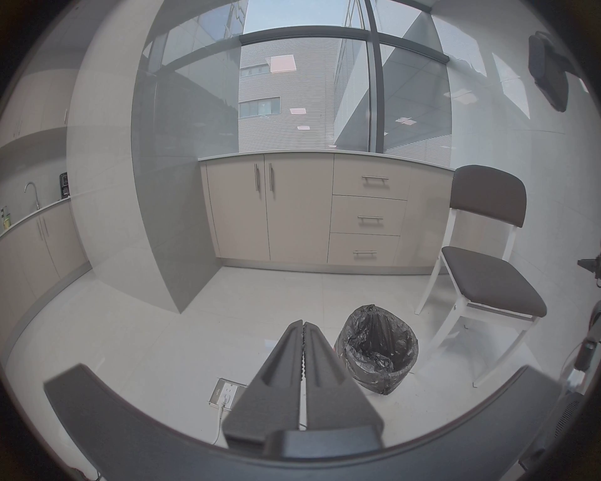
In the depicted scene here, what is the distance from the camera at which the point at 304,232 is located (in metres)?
0.969

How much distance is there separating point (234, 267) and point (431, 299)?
4.629ft

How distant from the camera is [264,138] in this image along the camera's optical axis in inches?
47.90

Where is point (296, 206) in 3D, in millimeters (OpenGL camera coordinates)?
(-25, 192, -907)

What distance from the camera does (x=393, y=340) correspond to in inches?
17.10

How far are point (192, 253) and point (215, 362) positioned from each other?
1.990 ft

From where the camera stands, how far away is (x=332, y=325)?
73.3 centimetres

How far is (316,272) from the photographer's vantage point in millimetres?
1154

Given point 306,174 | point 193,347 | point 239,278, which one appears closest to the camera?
point 193,347

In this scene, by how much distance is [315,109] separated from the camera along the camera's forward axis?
1.077 meters

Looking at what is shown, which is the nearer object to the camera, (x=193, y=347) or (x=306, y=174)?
(x=193, y=347)

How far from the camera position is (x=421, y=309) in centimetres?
71.7

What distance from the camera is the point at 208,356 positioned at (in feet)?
1.767

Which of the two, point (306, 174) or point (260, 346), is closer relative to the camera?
point (260, 346)

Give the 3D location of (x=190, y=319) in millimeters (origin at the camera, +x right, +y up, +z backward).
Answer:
(-586, -420, -704)

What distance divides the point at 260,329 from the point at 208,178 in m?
0.904

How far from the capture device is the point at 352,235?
0.946 meters

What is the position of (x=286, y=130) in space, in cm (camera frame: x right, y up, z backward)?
(-11.8, 91.0, -117.1)

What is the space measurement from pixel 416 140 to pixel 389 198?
0.815 m

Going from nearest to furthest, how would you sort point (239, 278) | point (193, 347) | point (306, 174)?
point (193, 347) → point (306, 174) → point (239, 278)

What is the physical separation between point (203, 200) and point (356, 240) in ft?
3.245

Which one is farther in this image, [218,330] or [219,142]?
[219,142]

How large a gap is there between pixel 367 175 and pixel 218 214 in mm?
925
